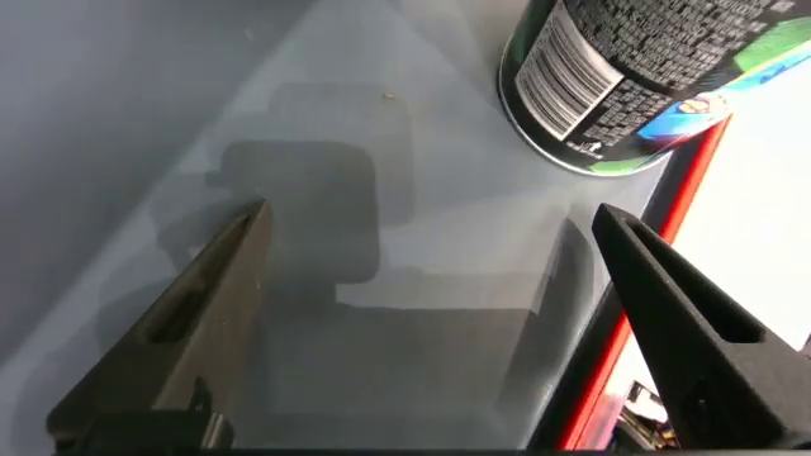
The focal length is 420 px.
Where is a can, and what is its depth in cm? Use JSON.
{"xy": [626, 71], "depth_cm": 9.7}
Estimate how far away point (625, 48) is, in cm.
9.3
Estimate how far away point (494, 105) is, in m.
0.138
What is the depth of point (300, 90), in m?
0.137
